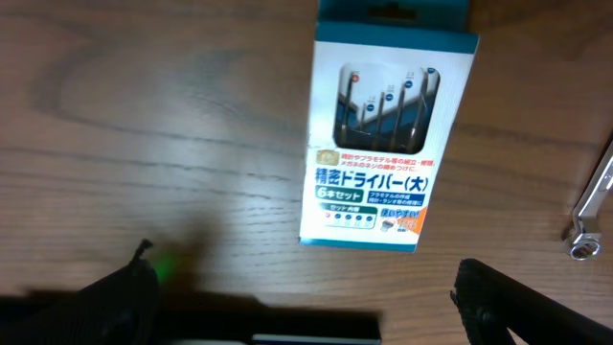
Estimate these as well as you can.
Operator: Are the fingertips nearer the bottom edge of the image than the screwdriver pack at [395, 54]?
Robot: yes
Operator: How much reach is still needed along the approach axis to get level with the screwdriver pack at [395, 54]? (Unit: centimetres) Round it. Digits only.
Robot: 8
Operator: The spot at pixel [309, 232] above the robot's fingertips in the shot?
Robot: yes
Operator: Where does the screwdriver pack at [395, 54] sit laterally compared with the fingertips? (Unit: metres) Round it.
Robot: 0.04 to the right
